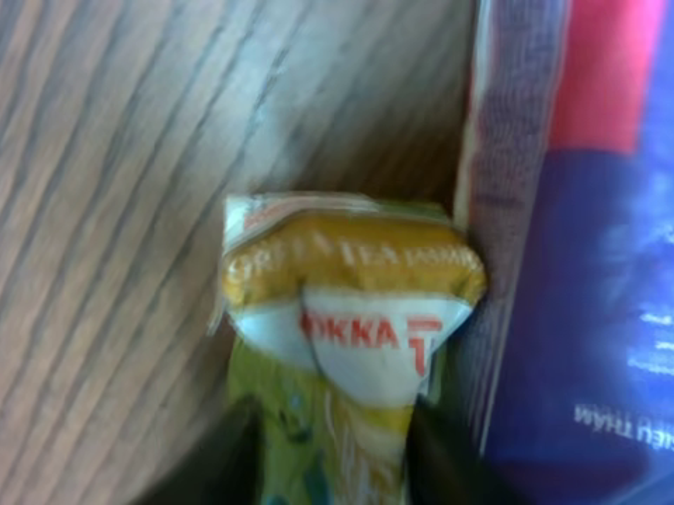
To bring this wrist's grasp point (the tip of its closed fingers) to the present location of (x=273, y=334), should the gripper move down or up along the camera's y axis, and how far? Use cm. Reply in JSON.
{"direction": "up", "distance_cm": 2.0}

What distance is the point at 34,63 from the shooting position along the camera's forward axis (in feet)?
0.38

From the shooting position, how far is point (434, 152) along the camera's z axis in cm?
12.3

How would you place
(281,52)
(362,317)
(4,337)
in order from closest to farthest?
(362,317)
(281,52)
(4,337)

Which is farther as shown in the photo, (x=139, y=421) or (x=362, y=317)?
(x=139, y=421)

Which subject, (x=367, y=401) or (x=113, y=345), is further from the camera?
(x=113, y=345)

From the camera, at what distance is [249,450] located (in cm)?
8.1

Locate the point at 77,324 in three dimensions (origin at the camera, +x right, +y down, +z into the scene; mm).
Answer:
(-78, 22, 136)

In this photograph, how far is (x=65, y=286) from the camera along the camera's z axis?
0.437ft

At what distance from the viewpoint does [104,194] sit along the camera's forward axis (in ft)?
0.41

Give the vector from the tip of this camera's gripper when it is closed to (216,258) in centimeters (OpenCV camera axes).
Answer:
(-3.3, -3.3, 3.5)

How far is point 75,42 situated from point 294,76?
0.06 m

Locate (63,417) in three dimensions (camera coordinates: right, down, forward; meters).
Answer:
(-0.088, 0.053, 0.145)

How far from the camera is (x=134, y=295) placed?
0.439ft

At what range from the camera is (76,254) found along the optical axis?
0.428ft

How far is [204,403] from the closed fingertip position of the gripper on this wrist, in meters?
0.06

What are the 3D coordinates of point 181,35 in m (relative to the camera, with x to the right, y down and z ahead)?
(-0.040, -0.056, 0.115)

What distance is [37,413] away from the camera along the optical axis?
144 mm

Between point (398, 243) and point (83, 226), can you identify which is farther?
point (83, 226)

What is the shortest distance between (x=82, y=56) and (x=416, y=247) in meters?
0.10

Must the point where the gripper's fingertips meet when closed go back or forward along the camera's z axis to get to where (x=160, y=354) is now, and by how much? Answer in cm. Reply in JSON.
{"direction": "forward", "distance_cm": 4.4}

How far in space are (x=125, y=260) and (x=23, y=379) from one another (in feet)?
0.18

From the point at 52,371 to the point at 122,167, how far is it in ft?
0.23

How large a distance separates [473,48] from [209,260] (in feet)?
0.30

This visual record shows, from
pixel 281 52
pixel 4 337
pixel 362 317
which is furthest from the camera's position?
pixel 4 337

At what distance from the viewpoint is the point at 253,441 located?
0.09 meters
